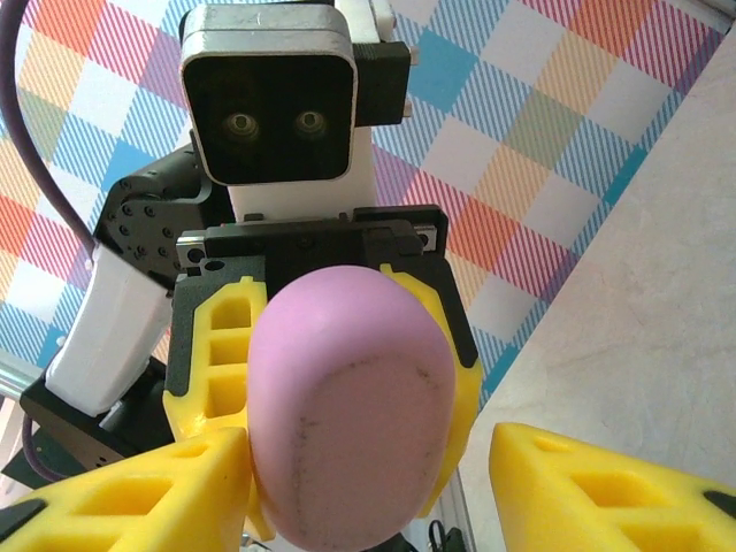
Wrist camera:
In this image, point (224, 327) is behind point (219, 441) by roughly 4 centimetres.
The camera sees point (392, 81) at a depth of 13 centimetres.
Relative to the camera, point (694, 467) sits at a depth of 31 centimetres.
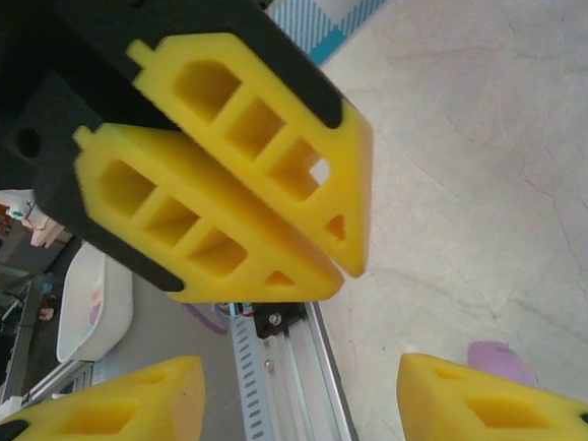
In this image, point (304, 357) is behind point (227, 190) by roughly 32 centimetres.
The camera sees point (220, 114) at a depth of 7 centimetres.
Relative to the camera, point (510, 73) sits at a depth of 37 centimetres.
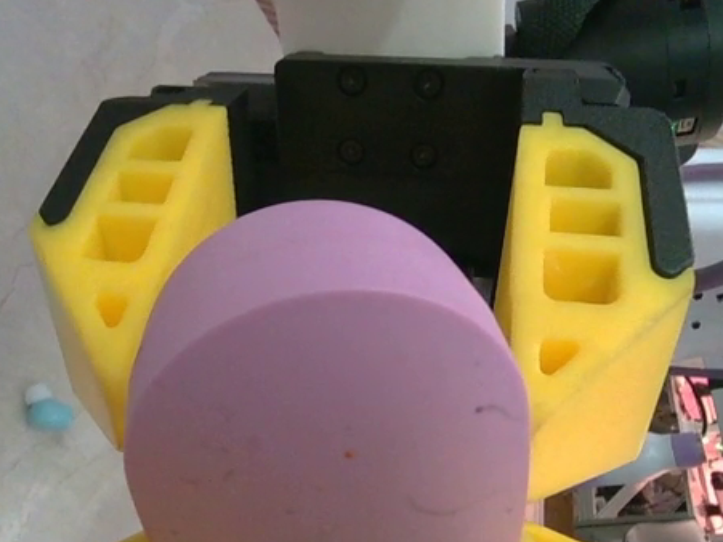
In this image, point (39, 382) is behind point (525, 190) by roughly 22 centimetres.
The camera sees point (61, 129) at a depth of 38 centimetres.
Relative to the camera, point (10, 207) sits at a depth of 33 centimetres.
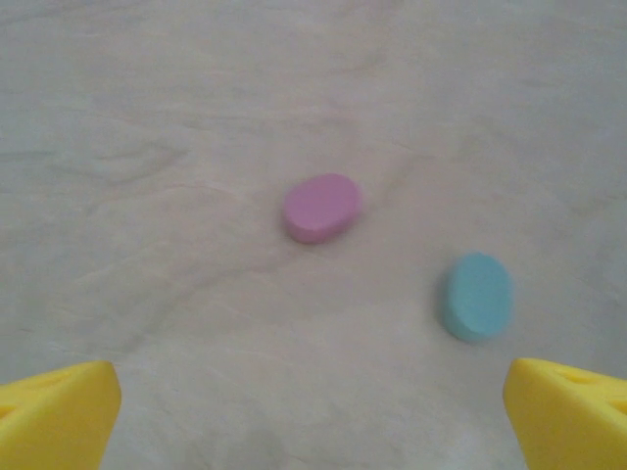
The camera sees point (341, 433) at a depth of 22 centimetres.
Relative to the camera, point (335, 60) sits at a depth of 39 centimetres.
